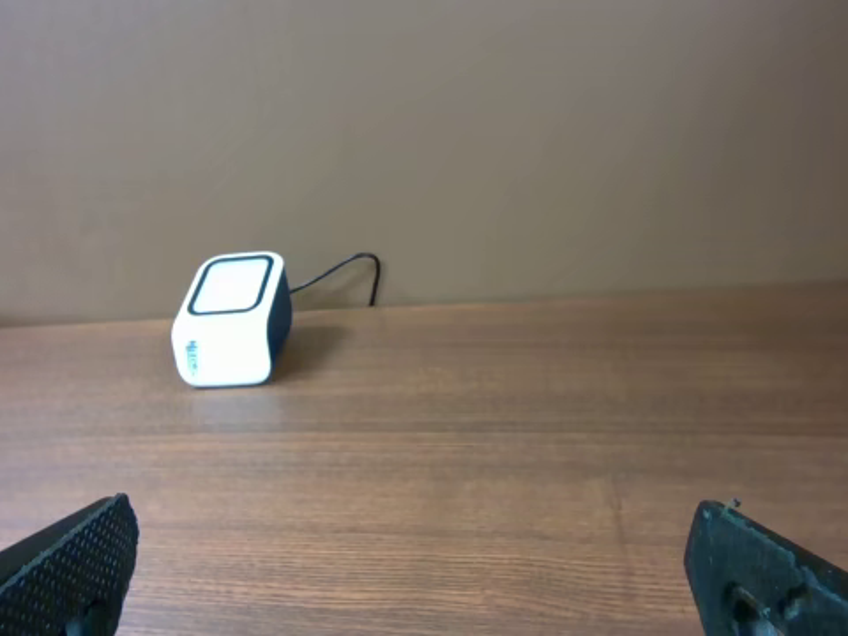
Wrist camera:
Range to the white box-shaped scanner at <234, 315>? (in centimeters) ~50.4 cm.
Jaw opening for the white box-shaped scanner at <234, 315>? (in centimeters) ~10.4 cm.
